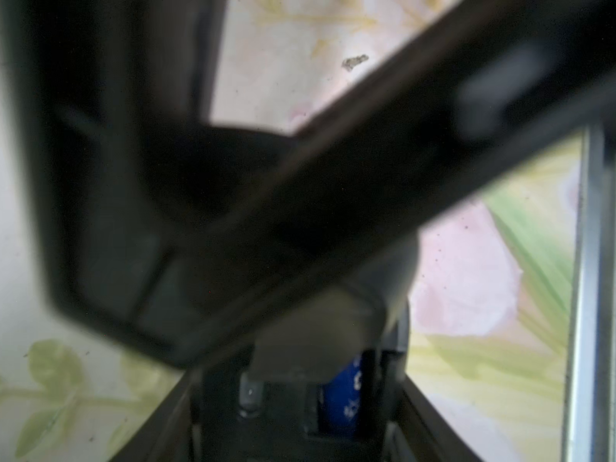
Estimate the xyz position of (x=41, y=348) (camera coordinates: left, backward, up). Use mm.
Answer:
(101, -92, -41)

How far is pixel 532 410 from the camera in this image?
115 mm

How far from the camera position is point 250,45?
0.139 meters

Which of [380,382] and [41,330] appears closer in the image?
[380,382]

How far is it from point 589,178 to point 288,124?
164 millimetres

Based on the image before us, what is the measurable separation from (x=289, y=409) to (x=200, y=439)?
2.5 centimetres

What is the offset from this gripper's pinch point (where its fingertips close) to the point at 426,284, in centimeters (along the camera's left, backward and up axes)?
(-5.9, -2.5, 2.6)

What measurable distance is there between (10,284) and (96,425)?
62 millimetres

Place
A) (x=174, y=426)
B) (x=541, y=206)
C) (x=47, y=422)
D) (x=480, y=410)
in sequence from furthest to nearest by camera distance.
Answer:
(x=541, y=206) → (x=480, y=410) → (x=47, y=422) → (x=174, y=426)

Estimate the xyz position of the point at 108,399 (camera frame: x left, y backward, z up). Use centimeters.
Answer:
(7.3, -9.2, -5.8)

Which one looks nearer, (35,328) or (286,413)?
(286,413)

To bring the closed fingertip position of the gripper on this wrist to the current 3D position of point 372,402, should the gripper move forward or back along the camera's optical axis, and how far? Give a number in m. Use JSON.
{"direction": "back", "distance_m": 0.025}

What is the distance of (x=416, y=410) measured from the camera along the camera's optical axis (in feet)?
0.234

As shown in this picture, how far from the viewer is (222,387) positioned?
68mm

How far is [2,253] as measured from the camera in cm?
9.7

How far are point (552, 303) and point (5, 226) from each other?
0.794ft

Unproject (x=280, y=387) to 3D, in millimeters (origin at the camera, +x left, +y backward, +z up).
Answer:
(7, -68, -38)

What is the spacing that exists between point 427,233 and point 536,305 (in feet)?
0.187

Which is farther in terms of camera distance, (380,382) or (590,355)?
(590,355)

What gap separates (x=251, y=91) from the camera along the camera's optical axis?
0.132m

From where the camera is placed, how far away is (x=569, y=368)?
4.78 inches

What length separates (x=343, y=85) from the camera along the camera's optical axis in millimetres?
141

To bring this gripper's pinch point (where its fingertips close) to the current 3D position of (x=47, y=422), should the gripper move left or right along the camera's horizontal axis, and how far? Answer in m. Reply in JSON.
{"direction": "left", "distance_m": 0.087}

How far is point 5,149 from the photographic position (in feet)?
0.351

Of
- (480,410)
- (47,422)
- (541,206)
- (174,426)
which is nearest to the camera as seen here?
(174,426)

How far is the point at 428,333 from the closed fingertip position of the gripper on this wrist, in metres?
0.061

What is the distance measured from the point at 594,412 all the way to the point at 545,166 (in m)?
0.108
